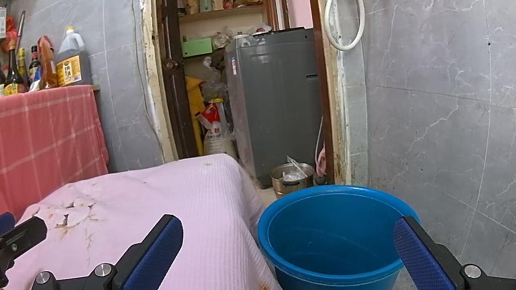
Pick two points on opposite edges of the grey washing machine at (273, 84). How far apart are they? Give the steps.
Real size ≈ 72.1 cm
Opposite edges: (267, 32), (283, 163)
Apparent size = √((283 − 267)² + (163 − 32)²) = 132 px
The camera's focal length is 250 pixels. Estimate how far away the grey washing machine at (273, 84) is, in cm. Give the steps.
Distance from the camera = focal length × real size / apparent size = 250 × 72.1 / 132 = 136.6 cm
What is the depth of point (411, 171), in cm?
82.1
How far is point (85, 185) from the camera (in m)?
0.41
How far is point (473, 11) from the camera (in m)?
0.43
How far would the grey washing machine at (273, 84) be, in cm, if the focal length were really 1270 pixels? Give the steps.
Distance from the camera = focal length × real size / apparent size = 1270 × 72.1 / 132 = 693.7 cm
